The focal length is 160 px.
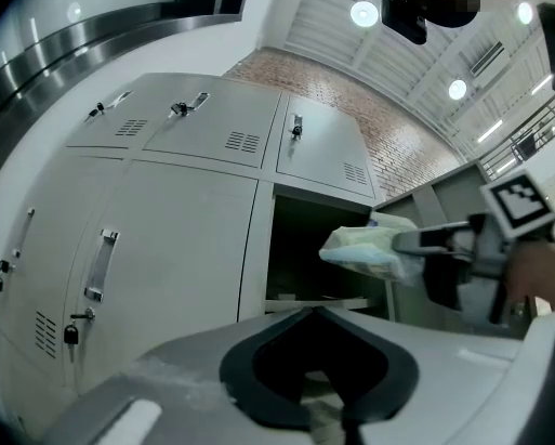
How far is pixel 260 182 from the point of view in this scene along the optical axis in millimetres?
304

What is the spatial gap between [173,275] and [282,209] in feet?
0.802

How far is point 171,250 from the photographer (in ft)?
0.724

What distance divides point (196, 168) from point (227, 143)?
0.092m

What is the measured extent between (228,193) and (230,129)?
185 millimetres

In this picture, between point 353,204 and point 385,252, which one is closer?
point 385,252

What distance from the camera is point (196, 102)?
382 millimetres

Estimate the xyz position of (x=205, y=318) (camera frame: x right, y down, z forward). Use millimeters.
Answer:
(-98, 124, 192)

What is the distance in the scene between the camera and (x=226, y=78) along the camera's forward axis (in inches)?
18.88

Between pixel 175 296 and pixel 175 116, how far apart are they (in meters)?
0.403

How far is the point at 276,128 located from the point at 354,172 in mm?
235

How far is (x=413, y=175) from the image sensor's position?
124.0 centimetres

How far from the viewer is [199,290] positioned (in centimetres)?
20.6

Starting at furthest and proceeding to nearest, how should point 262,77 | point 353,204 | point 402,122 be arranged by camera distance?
point 402,122 → point 262,77 → point 353,204

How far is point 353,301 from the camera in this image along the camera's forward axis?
0.958ft

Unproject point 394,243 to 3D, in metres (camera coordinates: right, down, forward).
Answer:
(0.156, 0.029, 0.185)

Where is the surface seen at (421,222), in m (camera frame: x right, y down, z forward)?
(0.273, 0.000, 0.240)

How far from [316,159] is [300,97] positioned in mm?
339

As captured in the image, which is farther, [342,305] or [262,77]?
[262,77]

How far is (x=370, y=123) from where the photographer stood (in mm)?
1478

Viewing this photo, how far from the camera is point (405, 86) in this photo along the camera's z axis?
2384 mm

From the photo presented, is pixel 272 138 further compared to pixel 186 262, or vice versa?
pixel 272 138

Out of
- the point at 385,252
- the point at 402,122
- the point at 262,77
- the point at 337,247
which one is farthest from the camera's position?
the point at 402,122
